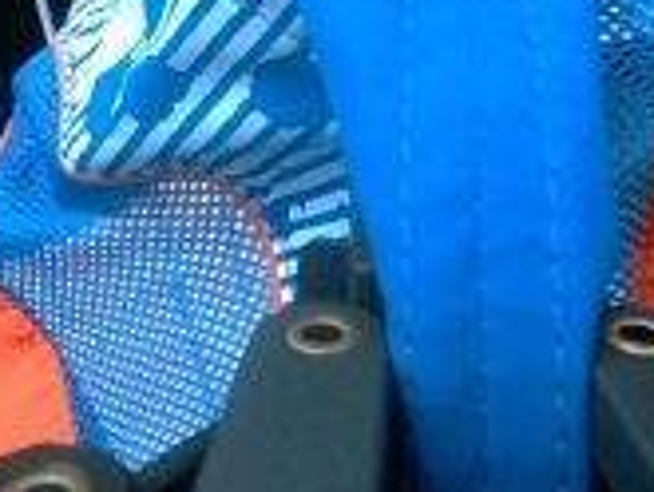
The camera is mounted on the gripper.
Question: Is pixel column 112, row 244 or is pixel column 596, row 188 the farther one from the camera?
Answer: pixel column 112, row 244

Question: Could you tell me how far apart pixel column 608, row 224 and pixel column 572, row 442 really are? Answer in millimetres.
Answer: about 20 mm

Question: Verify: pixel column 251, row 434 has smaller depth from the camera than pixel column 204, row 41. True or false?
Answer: true

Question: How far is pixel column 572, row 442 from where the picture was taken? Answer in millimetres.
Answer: about 74 mm

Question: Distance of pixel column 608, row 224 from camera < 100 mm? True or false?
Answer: true

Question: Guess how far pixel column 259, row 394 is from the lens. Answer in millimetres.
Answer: about 69 mm

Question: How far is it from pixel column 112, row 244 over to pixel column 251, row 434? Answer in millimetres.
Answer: about 89 mm

